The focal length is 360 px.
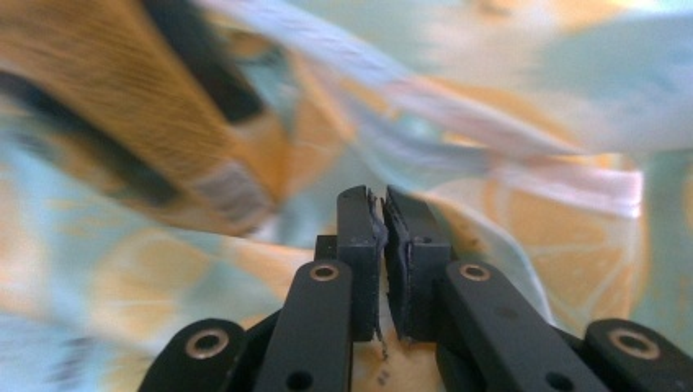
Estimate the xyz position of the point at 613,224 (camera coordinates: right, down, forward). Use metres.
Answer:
(0.073, 0.008, 0.096)

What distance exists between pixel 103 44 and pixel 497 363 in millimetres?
86

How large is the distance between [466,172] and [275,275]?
6.7cm

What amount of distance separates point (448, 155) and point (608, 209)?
4.6cm

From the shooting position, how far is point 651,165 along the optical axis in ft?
0.326

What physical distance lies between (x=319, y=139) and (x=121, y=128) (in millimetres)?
60

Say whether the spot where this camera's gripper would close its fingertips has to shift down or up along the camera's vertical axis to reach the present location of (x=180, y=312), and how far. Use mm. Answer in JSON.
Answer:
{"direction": "down", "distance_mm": 28}

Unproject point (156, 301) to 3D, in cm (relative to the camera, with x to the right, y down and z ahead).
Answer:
(-5.8, 3.2, 10.7)

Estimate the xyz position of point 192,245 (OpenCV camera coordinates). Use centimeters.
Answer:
(-5.1, 1.7, 11.8)

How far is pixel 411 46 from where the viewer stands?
0.457 ft

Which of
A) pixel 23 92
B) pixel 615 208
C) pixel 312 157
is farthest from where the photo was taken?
pixel 312 157

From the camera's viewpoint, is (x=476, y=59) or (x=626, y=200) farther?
(x=476, y=59)

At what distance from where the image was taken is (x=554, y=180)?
101mm

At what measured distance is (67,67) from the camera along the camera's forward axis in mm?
66

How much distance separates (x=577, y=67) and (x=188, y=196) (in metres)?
0.136

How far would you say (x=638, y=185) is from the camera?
98mm

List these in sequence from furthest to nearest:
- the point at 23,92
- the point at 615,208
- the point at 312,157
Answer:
the point at 312,157, the point at 615,208, the point at 23,92

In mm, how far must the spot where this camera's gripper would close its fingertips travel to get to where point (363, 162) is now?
19

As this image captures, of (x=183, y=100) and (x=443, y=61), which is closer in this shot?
(x=183, y=100)

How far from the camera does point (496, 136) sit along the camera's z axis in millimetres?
107

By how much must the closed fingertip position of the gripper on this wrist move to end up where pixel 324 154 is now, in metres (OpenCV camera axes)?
(-0.016, -0.021, 0.010)

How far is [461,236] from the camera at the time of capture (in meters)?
0.100

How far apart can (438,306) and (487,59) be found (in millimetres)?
99

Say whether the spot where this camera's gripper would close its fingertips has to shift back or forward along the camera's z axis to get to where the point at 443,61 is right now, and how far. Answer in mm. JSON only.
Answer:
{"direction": "forward", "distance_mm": 21}

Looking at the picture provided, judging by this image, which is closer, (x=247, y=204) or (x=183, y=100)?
(x=183, y=100)

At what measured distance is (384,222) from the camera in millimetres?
91

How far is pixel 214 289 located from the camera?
0.354ft
